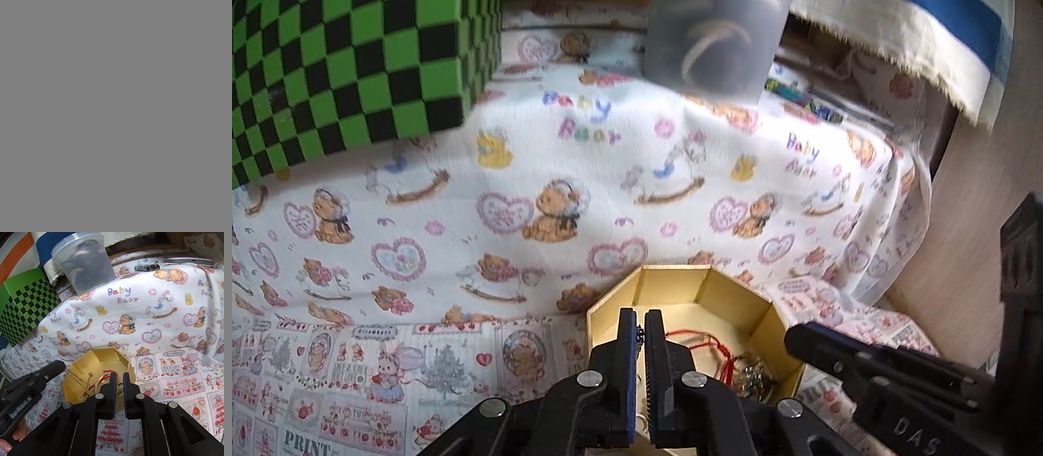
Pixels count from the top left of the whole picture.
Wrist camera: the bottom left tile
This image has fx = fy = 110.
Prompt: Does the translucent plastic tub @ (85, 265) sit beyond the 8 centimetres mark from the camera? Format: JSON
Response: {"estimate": true}

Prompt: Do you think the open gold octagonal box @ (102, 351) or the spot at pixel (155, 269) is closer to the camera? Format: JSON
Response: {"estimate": "spot at pixel (155, 269)"}

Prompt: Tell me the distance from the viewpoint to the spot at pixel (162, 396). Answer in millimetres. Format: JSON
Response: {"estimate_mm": 121}

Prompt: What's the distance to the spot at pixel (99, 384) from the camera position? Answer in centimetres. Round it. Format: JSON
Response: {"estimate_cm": 18}

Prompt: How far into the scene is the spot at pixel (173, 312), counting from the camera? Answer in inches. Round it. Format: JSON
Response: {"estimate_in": 5}

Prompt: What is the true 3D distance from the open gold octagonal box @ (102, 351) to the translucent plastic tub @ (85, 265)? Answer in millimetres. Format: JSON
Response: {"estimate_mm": 156}

